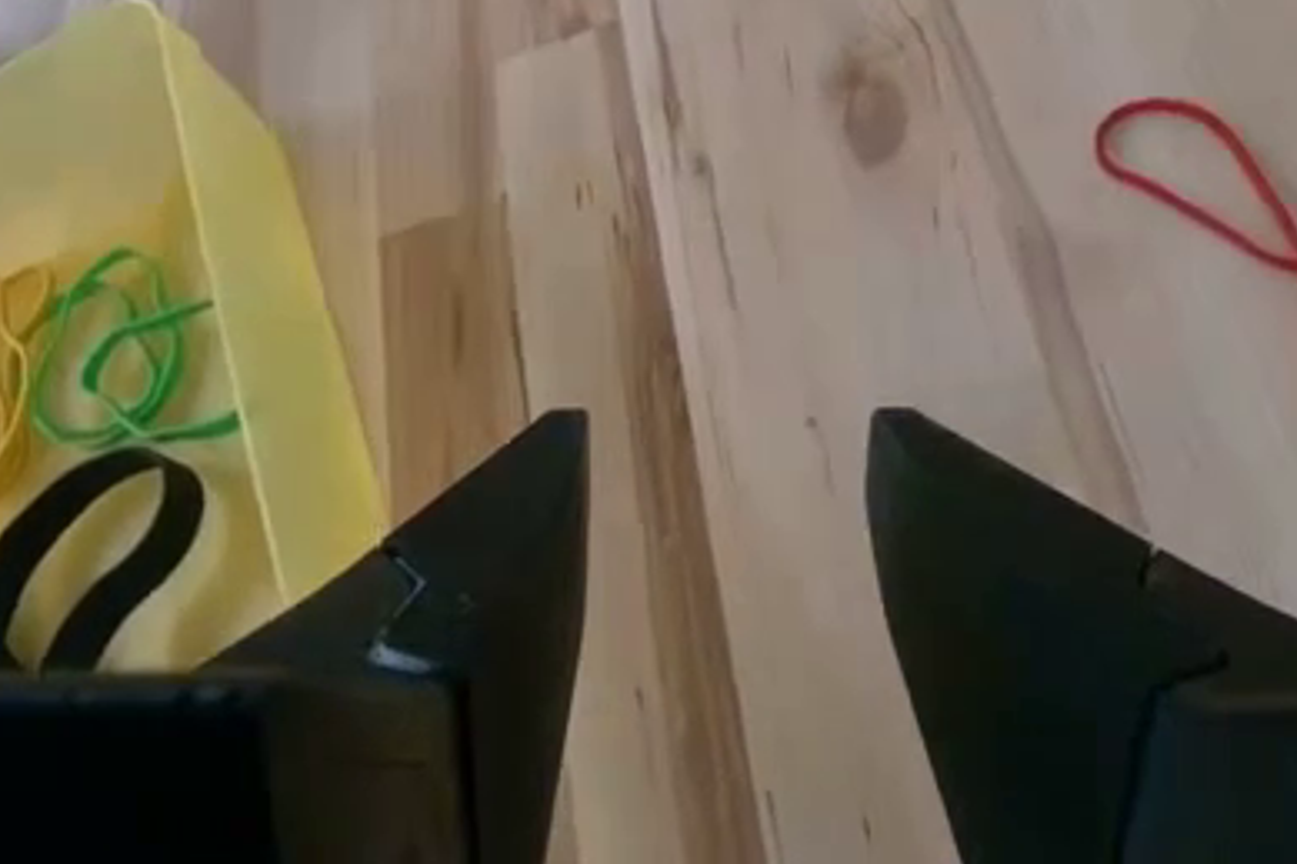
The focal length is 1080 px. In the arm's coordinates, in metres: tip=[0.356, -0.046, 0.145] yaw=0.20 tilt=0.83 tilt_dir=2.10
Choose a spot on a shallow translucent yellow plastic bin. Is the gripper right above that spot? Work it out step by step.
Shallow translucent yellow plastic bin: at (98, 151)
Where the gripper would land: (931, 634)
Gap right in the image ≈ -0.245 m
Gap up in the image ≈ 0.156 m
Image right, in the arm's axes = (cos(yaw), sin(yaw)) = (cos(0.20), sin(0.20)) = (0.980, 0.199)
Image up, in the arm's axes = (-sin(yaw), cos(yaw)) = (-0.199, 0.980)
Move = gap right · image right + gap up · image up = -0.245 · (0.980, 0.199) + 0.156 · (-0.199, 0.980) = (-0.271, 0.104) m
Goal = tip + move = (0.356, -0.046) + (-0.271, 0.104) = (0.085, 0.058) m
Length of the move = √((-0.271)² + 0.104²) = 0.290 m
Lined up (within 0.02 m)? 0.290 ≥ 0.02, so no
